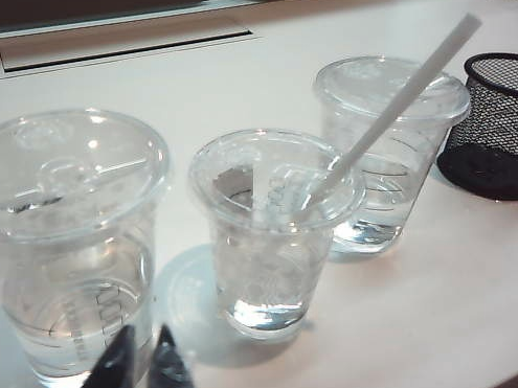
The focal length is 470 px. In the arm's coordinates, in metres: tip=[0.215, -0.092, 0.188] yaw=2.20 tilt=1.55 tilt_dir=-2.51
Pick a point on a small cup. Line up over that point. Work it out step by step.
Small cup: pixel (252, 178)
Spot straight below the gripper: below the picture
Gap right in the picture ~ 0.039 m
Gap up in the picture ~ 0.157 m
Picture right, in the arm's axes = (cos(yaw), sin(yaw)) = (cos(2.20), sin(2.20)) = (-0.589, 0.808)
Picture up, in the arm's axes = (-sin(yaw), cos(yaw)) = (-0.808, -0.589)
Move = gap right * picture right + gap up * picture up = 0.039 * (-0.589, 0.808) + 0.157 * (-0.808, -0.589) = (-0.150, -0.061) m
Goal = tip + move = (0.215, -0.092) + (-0.150, -0.061) = (0.065, -0.153) m
Distance to move = sqrt((-0.150)**2 + (-0.061)**2) = 0.162 m
Lined up before moving (within 0.02 m)? 0.162 >= 0.02, so no
